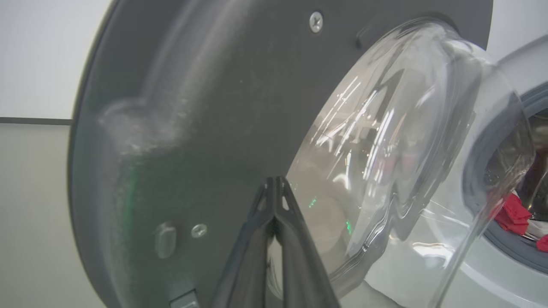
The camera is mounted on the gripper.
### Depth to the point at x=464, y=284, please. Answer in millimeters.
384

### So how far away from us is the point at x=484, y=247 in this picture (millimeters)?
360

